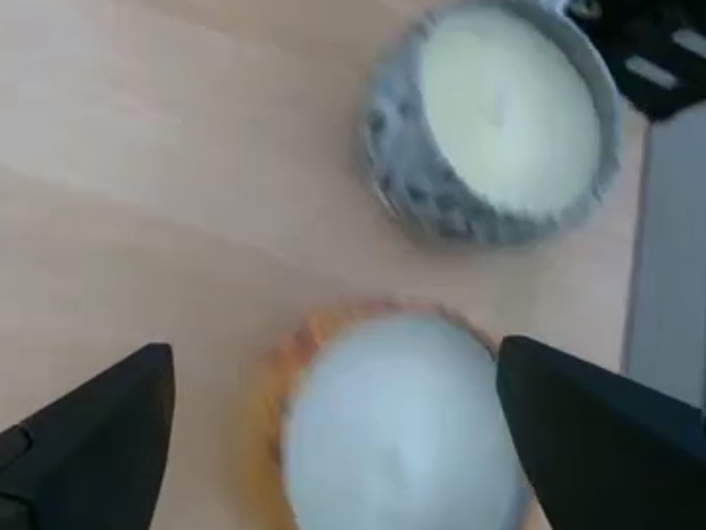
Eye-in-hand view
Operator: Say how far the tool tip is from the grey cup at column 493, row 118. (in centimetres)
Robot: 8.0 cm
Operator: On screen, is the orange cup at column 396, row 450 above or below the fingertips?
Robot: below
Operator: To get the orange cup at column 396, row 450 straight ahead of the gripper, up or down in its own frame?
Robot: down
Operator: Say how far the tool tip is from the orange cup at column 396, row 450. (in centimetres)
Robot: 3.3 cm
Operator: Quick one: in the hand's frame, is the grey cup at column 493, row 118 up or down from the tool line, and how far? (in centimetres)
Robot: 3.3 cm up
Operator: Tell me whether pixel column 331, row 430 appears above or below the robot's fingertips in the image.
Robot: below
